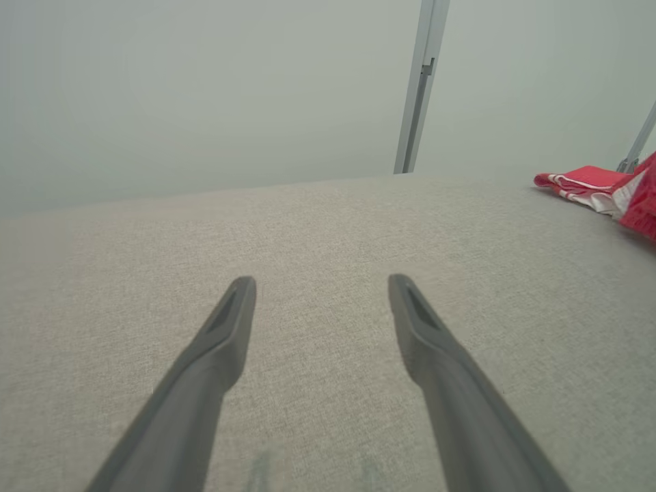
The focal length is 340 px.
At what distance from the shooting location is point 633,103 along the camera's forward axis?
997mm

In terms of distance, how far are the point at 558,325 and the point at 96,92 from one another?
65.1 centimetres

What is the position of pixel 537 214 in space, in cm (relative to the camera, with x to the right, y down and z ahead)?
(23.6, -3.5, 37.9)

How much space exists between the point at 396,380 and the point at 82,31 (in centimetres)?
60.2

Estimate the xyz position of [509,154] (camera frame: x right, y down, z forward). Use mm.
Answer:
(507, -255, 936)

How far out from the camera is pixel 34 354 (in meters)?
0.18

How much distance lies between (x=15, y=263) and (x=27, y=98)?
37.0 cm

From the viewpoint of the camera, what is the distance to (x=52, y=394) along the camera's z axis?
0.17m

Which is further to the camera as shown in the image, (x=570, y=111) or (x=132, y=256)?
(x=570, y=111)

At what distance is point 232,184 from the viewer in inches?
26.60

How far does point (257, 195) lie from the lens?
389mm

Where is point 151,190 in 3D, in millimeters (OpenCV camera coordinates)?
(-327, -101, 619)

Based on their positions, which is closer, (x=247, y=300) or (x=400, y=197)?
(x=247, y=300)

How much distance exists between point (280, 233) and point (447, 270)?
14.4 cm

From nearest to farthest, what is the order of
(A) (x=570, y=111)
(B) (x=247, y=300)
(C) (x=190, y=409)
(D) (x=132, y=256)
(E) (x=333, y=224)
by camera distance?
(C) (x=190, y=409) → (B) (x=247, y=300) → (D) (x=132, y=256) → (E) (x=333, y=224) → (A) (x=570, y=111)

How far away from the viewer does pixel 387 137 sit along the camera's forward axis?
30.08 inches

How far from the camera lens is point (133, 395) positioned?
0.555 feet

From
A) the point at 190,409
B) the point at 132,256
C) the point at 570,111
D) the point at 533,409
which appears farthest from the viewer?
the point at 570,111

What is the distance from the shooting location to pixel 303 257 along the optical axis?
10.71 inches

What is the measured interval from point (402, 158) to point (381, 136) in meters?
0.09

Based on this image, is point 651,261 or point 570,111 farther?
point 570,111

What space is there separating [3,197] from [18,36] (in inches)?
10.00

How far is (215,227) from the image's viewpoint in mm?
311
